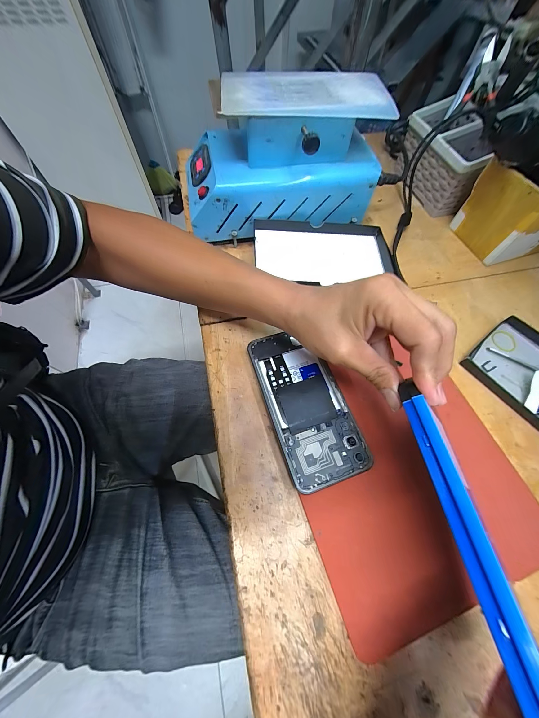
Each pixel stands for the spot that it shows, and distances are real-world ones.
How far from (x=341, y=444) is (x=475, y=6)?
1.230 meters

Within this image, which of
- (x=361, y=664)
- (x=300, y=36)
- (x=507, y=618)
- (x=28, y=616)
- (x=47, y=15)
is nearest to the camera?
(x=507, y=618)

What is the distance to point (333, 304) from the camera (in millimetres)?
182

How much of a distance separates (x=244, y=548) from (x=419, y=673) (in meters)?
0.149

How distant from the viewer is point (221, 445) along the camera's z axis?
0.240 metres

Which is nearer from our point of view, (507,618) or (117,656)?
(507,618)

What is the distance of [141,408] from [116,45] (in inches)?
59.74

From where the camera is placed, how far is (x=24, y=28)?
2.119ft

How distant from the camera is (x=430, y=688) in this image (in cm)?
17.3

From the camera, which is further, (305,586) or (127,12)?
(127,12)

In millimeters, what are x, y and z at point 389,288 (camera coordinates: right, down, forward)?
(76, -44, 154)

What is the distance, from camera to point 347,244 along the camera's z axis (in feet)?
1.169

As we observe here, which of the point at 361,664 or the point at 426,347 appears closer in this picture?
the point at 426,347

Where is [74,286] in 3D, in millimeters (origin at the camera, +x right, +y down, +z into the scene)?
(-830, -308, 1042)

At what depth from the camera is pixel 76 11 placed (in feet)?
2.276

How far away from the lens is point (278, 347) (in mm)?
272

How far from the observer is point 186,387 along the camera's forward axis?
1.171 feet

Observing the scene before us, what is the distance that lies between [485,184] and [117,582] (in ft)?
2.232

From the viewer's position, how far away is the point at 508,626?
10.5 centimetres

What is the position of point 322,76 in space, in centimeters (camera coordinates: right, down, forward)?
(5.9, -31.5, 27.2)

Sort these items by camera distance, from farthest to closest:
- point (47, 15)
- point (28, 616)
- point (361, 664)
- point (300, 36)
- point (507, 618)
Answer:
point (300, 36) > point (47, 15) > point (28, 616) > point (361, 664) > point (507, 618)

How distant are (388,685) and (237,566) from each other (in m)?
0.130

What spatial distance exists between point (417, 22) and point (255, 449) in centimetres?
120.9
